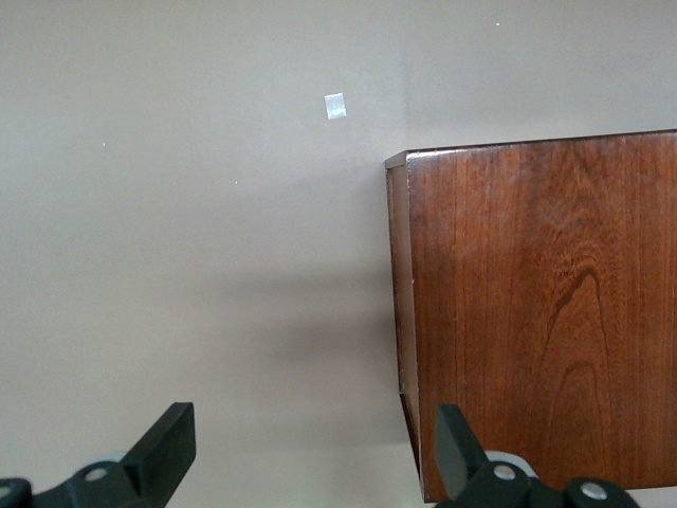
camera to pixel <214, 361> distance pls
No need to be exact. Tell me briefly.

It's 597 millimetres away.

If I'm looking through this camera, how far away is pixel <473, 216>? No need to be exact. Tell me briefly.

About 350 millimetres from the camera.

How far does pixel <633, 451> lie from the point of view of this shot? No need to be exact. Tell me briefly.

Roughly 394 millimetres.

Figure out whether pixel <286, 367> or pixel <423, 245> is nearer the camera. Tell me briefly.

I'd say pixel <423, 245>.

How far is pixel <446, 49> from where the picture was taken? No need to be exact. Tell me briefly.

Somewhere near 517 millimetres.

